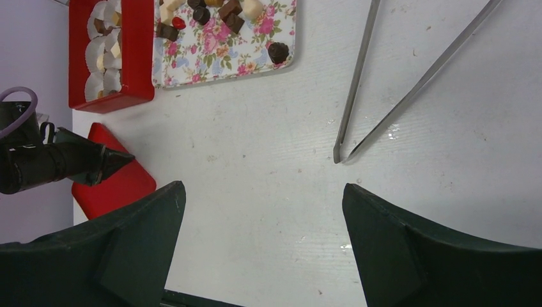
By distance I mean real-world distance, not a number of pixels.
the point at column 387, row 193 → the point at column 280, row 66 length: 8.3 inches
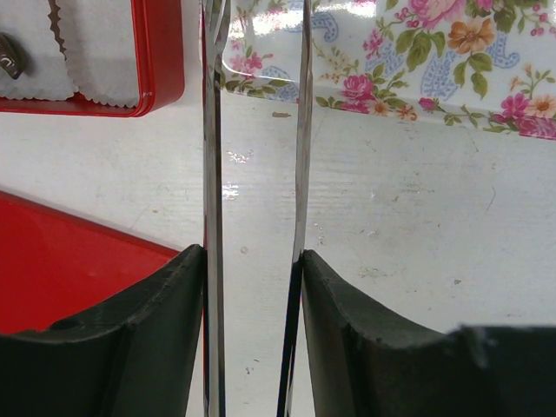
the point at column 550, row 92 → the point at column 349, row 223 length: 5.8 inches
